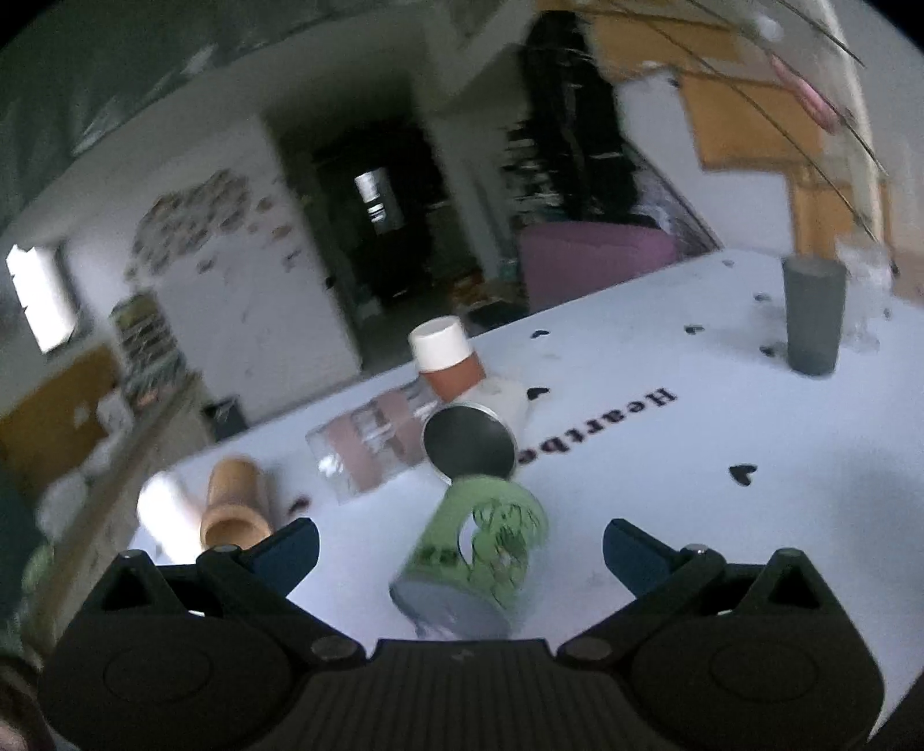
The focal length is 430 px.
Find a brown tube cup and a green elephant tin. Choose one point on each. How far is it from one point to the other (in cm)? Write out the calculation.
Brown tube cup: at (447, 361), depth ≈ 43.4 cm
Green elephant tin: at (460, 582), depth ≈ 20.2 cm
Difference in the image plane ≈ 14.0 cm
Depth difference = 43.4 - 20.2 = 23.2 cm
Total distance = sqrt(difference in the image plane^2 + depth difference^2) = sqrt(14.0^2 + 23.2^2) = 27.1 cm
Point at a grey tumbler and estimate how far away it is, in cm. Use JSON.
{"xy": [816, 282], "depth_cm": 27.4}
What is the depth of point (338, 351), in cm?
280.2
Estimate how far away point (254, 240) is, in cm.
235.5
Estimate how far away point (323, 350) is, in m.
2.772
